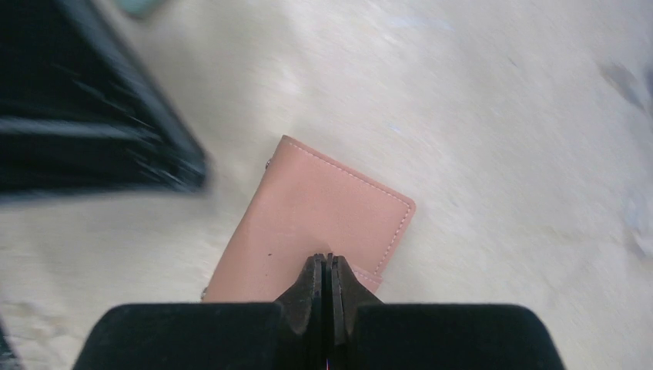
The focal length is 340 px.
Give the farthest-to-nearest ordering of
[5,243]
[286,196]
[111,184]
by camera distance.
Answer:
[5,243] > [286,196] > [111,184]

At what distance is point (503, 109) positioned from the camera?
187mm

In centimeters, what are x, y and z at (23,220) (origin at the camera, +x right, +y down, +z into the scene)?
(-16.6, 1.7, 17.7)

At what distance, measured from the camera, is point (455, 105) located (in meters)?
0.18

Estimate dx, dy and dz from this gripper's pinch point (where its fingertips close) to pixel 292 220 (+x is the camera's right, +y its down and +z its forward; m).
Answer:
(-0.017, -0.012, 0.008)

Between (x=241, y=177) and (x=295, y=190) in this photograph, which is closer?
(x=295, y=190)

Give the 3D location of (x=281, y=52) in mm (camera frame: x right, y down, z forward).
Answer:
(-27, -73, 178)

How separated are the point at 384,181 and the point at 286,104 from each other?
6.8 centimetres

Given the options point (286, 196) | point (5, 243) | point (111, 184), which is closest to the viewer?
point (111, 184)

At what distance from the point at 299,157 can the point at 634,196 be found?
199mm

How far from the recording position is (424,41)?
18.2 cm

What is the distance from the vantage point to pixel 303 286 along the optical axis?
10.0 centimetres

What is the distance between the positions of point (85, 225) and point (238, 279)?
0.306ft

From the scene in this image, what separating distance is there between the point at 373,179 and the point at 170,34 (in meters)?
0.13

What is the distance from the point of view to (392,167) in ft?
0.61

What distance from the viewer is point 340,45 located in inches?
7.06

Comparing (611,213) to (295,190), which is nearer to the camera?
(295,190)

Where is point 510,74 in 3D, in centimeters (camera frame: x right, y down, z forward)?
(9.9, -6.5, 18.6)

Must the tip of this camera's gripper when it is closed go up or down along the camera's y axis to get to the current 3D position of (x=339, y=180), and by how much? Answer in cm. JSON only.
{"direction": "up", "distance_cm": 3.0}

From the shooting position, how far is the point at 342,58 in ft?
0.59

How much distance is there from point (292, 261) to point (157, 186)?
67mm

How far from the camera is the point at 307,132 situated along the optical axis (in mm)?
182

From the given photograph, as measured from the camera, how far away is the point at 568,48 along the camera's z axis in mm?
187

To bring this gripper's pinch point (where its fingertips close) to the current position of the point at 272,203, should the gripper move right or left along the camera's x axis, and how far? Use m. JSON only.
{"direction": "left", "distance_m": 0.026}

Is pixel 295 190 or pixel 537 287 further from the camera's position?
pixel 537 287

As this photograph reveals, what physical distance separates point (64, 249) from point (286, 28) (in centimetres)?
16.9

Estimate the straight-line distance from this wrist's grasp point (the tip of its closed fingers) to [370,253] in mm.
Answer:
23
